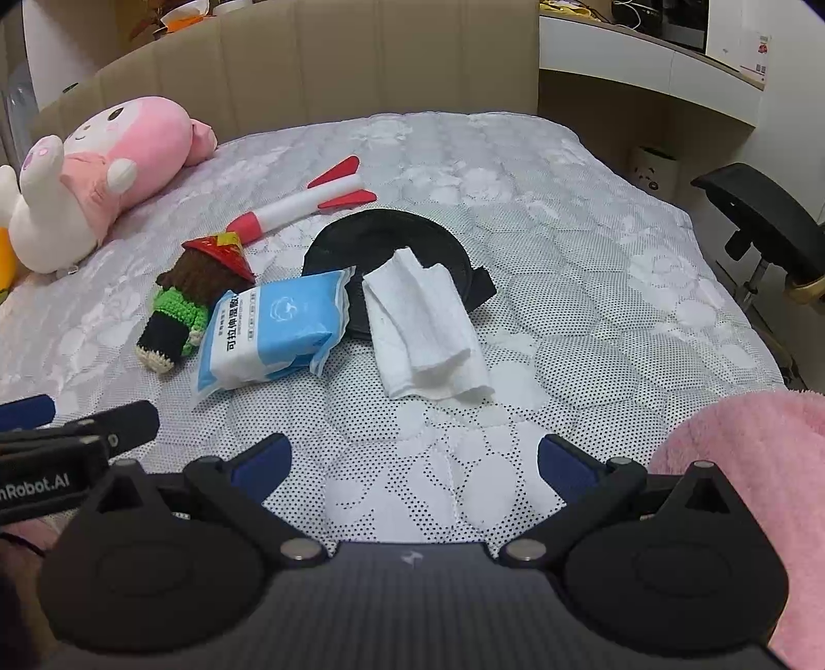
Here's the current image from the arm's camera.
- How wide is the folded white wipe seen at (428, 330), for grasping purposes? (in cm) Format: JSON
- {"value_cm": 6.5}
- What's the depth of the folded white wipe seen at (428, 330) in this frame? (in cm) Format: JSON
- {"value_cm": 23.4}
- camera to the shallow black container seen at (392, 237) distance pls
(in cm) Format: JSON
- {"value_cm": 27.4}
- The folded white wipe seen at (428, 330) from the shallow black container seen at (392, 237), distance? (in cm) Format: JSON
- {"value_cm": 8.5}
